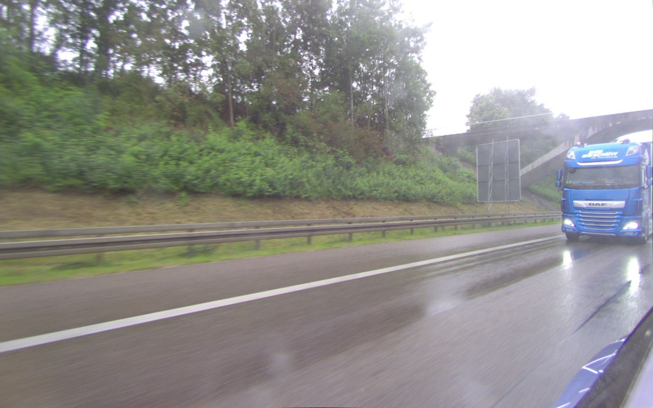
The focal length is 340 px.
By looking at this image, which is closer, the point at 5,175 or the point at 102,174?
the point at 5,175

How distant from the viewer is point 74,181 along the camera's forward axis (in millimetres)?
11056

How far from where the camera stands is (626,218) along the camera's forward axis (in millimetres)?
12407

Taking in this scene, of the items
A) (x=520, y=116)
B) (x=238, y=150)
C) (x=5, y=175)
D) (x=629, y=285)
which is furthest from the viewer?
(x=520, y=116)

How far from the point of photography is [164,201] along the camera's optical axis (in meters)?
12.6

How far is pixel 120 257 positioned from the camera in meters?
9.27

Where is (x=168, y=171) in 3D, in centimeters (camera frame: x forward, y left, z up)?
(1324, 603, 107)

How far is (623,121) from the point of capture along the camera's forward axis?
34473 mm

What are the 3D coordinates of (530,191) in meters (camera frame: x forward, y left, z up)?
(42.45, -26.16, 1.00)

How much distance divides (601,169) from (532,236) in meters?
3.92

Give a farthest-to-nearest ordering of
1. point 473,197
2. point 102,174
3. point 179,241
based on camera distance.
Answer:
point 473,197 > point 102,174 > point 179,241

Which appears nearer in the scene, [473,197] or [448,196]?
[448,196]

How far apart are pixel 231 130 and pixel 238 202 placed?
6.28 metres

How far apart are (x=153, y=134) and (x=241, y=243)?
7.26 metres

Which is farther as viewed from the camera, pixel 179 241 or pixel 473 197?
pixel 473 197

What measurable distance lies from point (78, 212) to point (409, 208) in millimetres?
17295

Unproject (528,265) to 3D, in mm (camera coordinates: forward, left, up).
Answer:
(8139, -4966, -1506)

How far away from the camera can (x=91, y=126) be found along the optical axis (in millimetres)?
13297

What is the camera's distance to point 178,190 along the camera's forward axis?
43.6 ft

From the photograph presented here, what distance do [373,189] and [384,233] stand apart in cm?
694

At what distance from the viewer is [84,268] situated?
281 inches

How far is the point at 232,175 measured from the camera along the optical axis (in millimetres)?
14720

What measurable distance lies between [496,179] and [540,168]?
1928 centimetres
